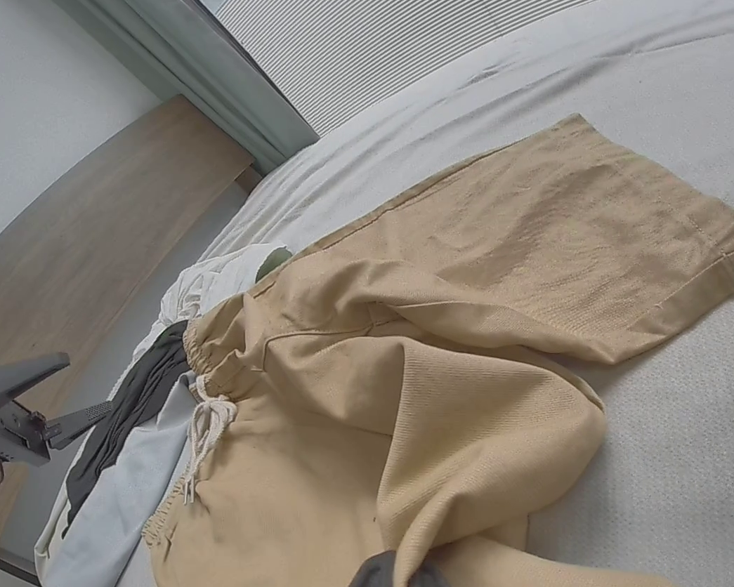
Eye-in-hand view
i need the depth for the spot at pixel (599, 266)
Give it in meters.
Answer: 0.165 meters
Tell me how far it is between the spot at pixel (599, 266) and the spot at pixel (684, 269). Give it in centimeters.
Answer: 4.5 centimeters
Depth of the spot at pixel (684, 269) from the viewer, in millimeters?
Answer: 122 millimeters
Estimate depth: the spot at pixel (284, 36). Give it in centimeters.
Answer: 113.3 centimeters
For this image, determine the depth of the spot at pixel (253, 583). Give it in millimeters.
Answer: 161 millimeters
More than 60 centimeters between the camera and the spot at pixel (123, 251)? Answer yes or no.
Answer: yes
